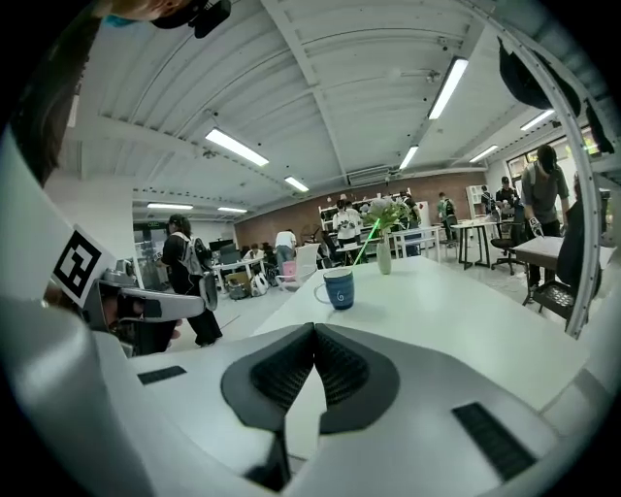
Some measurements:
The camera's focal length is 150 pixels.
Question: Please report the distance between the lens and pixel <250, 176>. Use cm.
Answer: ~425.0 cm

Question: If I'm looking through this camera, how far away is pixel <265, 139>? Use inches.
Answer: ~109.2 in

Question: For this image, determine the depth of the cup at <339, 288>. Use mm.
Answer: ~427 mm

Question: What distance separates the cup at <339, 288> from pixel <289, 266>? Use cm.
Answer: ~197.8 cm

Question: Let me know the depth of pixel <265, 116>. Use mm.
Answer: ~2123 mm

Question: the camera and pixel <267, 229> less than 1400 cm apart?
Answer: yes

